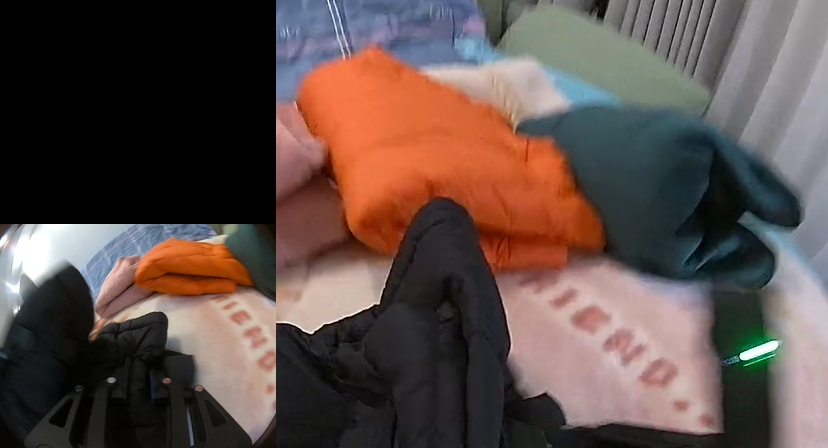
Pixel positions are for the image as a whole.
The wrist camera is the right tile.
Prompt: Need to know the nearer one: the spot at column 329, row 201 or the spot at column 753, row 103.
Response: The spot at column 329, row 201

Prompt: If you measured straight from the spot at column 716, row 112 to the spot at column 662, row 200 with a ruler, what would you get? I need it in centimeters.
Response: Approximately 82.9 cm

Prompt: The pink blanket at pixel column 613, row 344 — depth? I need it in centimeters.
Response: Approximately 29.9 cm

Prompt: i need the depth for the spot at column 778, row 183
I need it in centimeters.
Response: Approximately 42.8 cm

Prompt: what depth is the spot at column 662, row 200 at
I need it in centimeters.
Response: Approximately 36.3 cm

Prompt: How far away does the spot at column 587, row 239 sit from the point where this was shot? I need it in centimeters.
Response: Approximately 38.5 cm

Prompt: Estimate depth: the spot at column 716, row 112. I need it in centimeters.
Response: Approximately 106.4 cm

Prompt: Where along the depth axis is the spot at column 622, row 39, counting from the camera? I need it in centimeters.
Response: Approximately 95.6 cm

